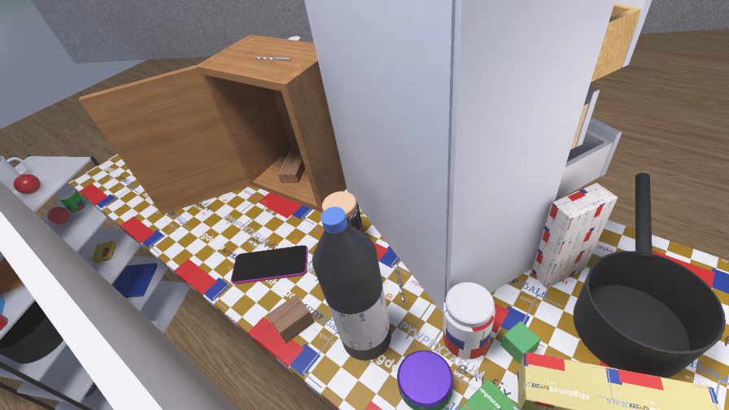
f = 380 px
Query: Identify whichever of the cube at pixel 520,341 and the bottle at pixel 352,286 lies farther from the camera.
1: the bottle
2: the cube
Result: 2
Query: What is the distance between the camera and the jar at pixel 468,320?
1: 901 mm
2: 1496 mm
3: 543 mm
Result: 3
Query: What is the depth value of the box at pixel 572,233?
1: 594 mm
2: 1209 mm
3: 848 mm
4: 1725 mm
Result: 1
Query: Checking: how far is point 569,239 from my camera right now?
1: 602 mm
2: 1307 mm
3: 6153 mm
4: 2836 mm
Result: 1
Query: In the actual world, the box at pixel 572,233 is how far from the jar at pixel 468,320?
1: 219 mm
2: 139 mm
Result: 1
Query: How far is point 629,251 from where the picture was taken?
1: 1371 mm
2: 919 mm
3: 615 mm
Result: 3
Query: Point 618,407 or point 622,163, which one's closer?
1: point 618,407
2: point 622,163
Result: 1
Query: I need to know: is point 364,71 nearer the camera than point 328,226 is?
1: No
2: Yes
Result: 1
